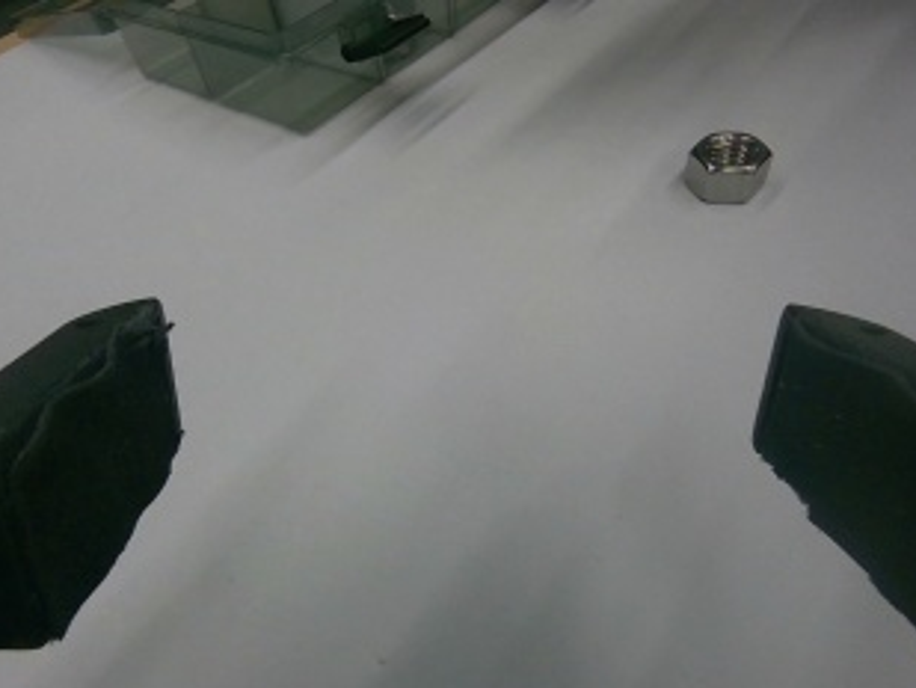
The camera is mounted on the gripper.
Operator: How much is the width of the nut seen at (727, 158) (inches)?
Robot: 0.9 in
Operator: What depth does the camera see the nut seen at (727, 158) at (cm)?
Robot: 19.9 cm
